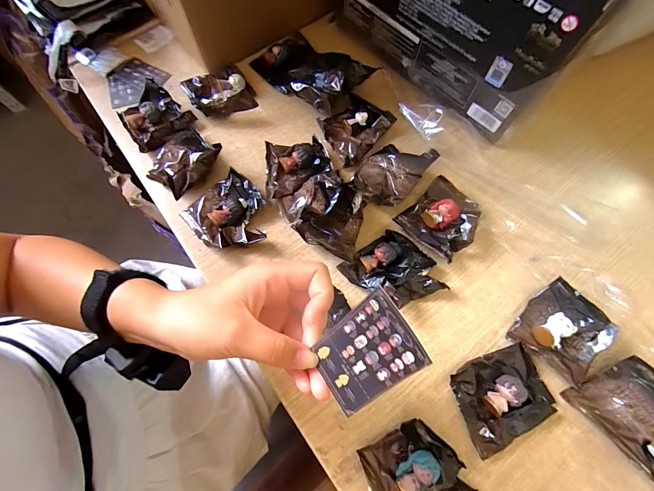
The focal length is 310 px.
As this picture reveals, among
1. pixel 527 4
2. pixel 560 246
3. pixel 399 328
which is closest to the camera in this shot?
pixel 399 328

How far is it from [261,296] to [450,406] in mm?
235

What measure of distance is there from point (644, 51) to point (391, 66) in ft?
1.24

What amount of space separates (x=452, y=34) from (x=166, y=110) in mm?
368

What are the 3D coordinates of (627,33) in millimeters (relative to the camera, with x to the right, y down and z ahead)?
(402, -283, 417)

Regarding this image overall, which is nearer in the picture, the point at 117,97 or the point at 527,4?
the point at 527,4

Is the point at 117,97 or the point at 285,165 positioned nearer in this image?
the point at 285,165

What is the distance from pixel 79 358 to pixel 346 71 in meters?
0.44

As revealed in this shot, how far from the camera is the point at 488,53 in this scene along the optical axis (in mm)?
337

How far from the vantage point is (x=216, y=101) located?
1.342ft

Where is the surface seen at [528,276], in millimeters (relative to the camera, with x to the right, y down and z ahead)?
(229, 35, 353)

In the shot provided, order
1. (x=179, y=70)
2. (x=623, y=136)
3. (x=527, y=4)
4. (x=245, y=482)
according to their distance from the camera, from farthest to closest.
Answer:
(x=245, y=482) > (x=179, y=70) > (x=623, y=136) > (x=527, y=4)

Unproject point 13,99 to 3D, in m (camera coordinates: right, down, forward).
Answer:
(-1.394, -0.651, 1.387)

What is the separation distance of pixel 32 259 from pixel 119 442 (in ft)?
0.71

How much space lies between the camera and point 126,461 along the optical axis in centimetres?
33.7

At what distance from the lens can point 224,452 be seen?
402 millimetres

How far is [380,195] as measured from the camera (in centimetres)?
37.5

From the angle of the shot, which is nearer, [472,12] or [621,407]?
[621,407]

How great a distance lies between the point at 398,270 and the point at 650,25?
0.48m

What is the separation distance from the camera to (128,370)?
0.24 metres

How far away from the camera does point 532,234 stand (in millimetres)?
374

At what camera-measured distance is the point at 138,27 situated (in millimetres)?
501

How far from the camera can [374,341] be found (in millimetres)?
171
